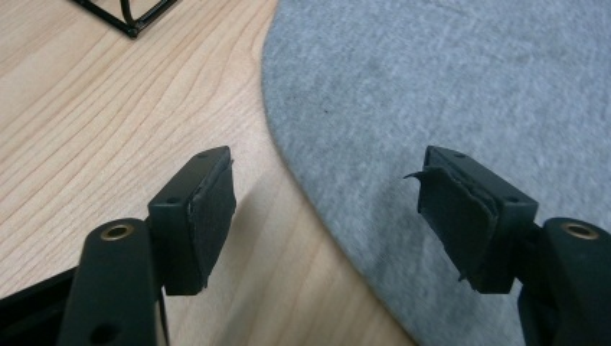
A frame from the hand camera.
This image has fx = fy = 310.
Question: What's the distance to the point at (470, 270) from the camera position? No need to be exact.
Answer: ~8 cm

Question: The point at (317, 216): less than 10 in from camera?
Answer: Yep

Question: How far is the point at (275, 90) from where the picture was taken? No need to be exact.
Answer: ~13 cm

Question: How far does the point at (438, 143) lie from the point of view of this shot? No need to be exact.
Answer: ~12 cm

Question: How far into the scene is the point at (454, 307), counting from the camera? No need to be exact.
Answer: ~10 cm

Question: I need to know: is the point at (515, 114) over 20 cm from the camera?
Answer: Nope

